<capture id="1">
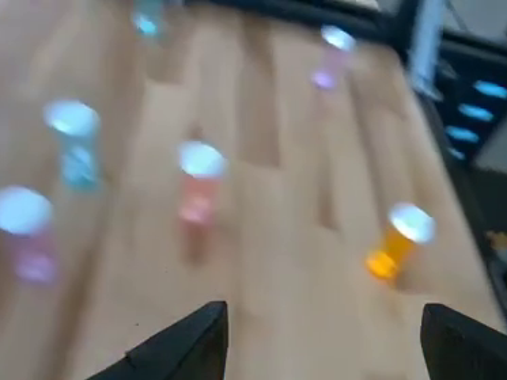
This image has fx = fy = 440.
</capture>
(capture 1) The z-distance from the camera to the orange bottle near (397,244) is 0.325 m.
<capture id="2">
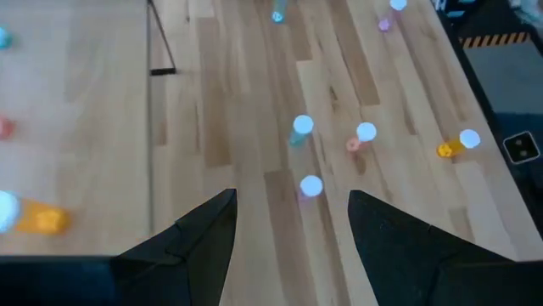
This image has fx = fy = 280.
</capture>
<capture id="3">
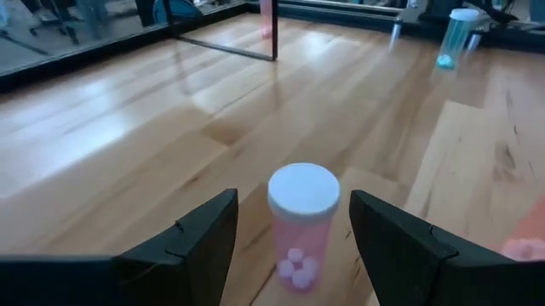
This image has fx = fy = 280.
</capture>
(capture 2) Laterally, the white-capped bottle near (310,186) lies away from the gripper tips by 0.035 m to the right.
